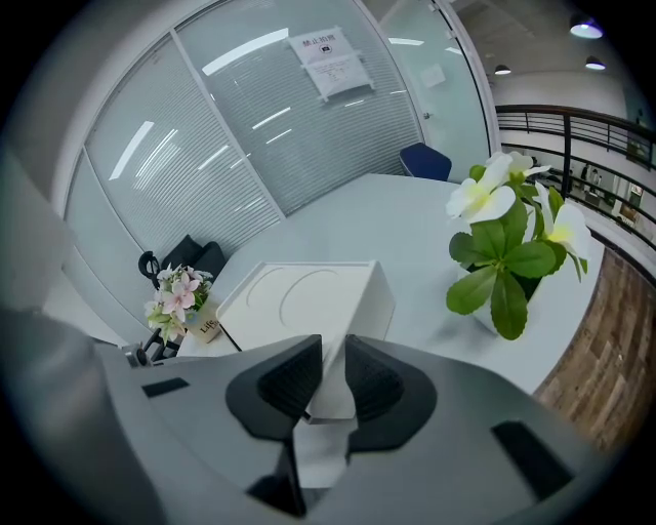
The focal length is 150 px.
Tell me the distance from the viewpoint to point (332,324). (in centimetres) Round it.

Approx. 13 centimetres.

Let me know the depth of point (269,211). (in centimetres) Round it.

Approx. 87 centimetres.

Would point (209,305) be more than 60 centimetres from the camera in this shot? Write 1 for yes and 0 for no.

0

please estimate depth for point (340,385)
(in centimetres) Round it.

Approx. 10 centimetres.

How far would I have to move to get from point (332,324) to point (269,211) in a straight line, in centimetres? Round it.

Approx. 90 centimetres.

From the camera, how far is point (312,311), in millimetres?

Approx. 154 millimetres.

